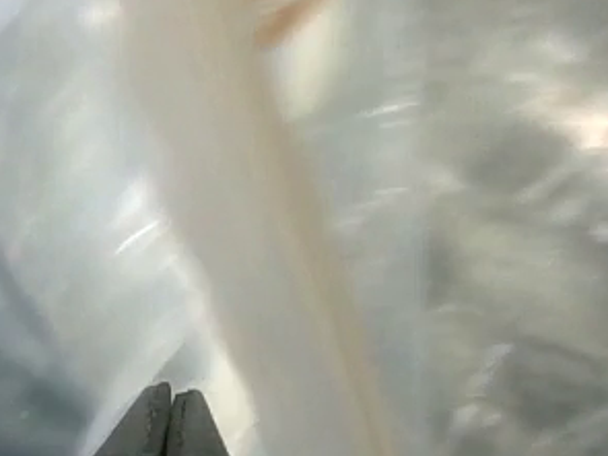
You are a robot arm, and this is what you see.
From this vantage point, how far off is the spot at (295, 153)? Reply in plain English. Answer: Estimated at 255mm.
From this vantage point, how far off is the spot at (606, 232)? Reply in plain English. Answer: Estimated at 193mm.
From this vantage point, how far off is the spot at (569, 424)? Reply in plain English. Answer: Estimated at 207mm.
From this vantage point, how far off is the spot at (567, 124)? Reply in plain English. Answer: Estimated at 198mm.
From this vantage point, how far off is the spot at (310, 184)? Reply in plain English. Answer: Estimated at 255mm.
